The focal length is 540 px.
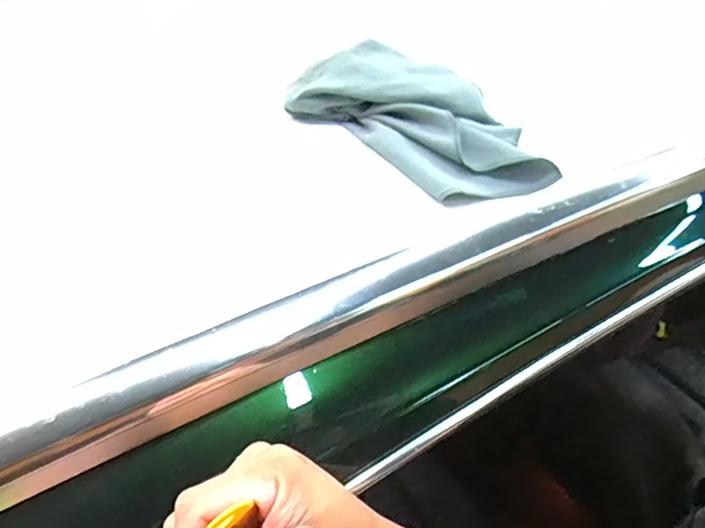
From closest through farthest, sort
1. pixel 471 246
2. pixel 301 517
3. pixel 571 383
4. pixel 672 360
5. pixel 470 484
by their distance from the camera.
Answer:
pixel 301 517 < pixel 471 246 < pixel 571 383 < pixel 470 484 < pixel 672 360

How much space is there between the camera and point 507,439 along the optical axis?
120.8cm

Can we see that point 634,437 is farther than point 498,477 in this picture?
No

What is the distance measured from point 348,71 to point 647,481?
107.9cm

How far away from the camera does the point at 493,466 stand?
1.257m

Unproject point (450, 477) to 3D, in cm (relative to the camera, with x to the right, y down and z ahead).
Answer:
(24.0, 51.9, 130.5)

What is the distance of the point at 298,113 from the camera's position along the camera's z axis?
51.8 centimetres

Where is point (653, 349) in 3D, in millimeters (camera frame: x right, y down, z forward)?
(908, 260, 1620)

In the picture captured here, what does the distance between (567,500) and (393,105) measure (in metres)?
1.120

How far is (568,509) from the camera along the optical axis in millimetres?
1256

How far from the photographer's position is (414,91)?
1.591 feet

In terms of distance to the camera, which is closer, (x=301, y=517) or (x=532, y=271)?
(x=301, y=517)

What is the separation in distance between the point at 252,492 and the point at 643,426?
1.006m

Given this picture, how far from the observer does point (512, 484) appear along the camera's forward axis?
127.3cm

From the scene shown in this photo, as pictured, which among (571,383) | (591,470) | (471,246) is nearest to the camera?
(471,246)

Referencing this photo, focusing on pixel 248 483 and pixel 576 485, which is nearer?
pixel 248 483

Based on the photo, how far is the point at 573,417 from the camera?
1090 mm

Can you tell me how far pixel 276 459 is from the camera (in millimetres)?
232

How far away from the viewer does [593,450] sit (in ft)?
3.649

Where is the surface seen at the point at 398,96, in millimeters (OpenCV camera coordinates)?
(42, -152, 487)

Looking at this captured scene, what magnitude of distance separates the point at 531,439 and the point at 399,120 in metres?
0.930

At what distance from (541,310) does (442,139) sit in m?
0.170

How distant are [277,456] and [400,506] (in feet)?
3.985
